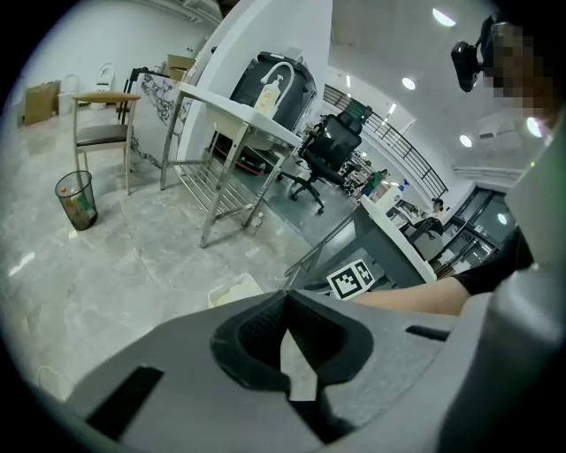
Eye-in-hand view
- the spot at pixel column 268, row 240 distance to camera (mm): 1103
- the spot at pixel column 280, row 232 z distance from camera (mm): 1024
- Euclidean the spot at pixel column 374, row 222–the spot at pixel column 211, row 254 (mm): 880
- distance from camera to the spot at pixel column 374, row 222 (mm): 339
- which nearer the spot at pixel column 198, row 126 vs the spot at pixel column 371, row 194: spot at pixel column 198, row 126
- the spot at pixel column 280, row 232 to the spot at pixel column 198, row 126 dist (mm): 1153
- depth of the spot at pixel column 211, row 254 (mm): 794
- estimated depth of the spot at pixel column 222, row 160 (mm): 1085
